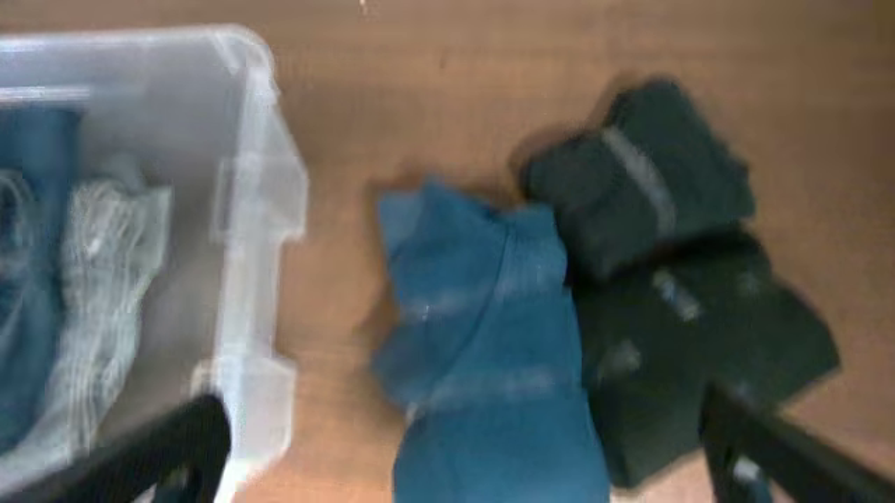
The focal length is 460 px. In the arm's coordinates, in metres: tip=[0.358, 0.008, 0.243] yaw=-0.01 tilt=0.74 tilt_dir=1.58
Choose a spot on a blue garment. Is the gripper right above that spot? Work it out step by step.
Blue garment: at (38, 127)
Where the gripper would land: (448, 403)
Error right in the image ≈ -0.269 m
Error up in the image ≈ 0.168 m
Image right, in the arm's axes = (cos(yaw), sin(yaw)) = (cos(-0.01), sin(-0.01)) = (1.000, -0.010)
Image up, in the arm's axes = (-sin(yaw), cos(yaw)) = (0.010, 1.000)
Move = error right × image right + error up × image up = -0.269 × (1.000, -0.010) + 0.168 × (0.010, 1.000) = (-0.267, 0.171) m
Goal = tip + move = (0.358, 0.008) + (-0.267, 0.171) = (0.091, 0.179) m
Distance to move = √((-0.267)² + 0.171²) = 0.317 m
Lined up (within 0.02 m)? 0.317 ≥ 0.02, so no
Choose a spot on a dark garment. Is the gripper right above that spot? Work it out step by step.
Dark garment: at (694, 322)
Where the gripper would land: (448, 403)
Error right in the image ≈ 0.157 m
Error up in the image ≈ 0.051 m
Image right, in the arm's axes = (cos(yaw), sin(yaw)) = (cos(-0.01), sin(-0.01)) = (1.000, -0.010)
Image up, in the arm's axes = (-sin(yaw), cos(yaw)) = (0.010, 1.000)
Move = error right × image right + error up × image up = 0.157 × (1.000, -0.010) + 0.051 × (0.010, 1.000) = (0.158, 0.049) m
Goal = tip + move = (0.358, 0.008) + (0.158, 0.049) = (0.516, 0.057) m
Distance to move = √(0.158² + 0.049²) = 0.165 m
Lined up (within 0.02 m)? 0.165 ≥ 0.02, so no
